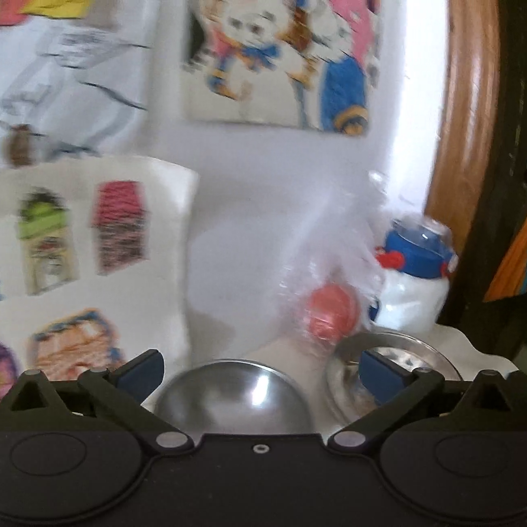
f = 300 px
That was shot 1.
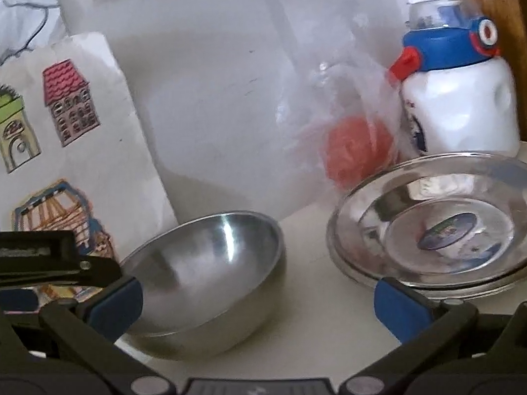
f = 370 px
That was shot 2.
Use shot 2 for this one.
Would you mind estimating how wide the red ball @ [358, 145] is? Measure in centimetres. 6.5 cm
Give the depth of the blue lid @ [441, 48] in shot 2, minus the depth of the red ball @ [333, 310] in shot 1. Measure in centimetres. -7.1 cm
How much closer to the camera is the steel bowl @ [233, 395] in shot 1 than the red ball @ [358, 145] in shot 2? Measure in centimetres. 5.2 cm
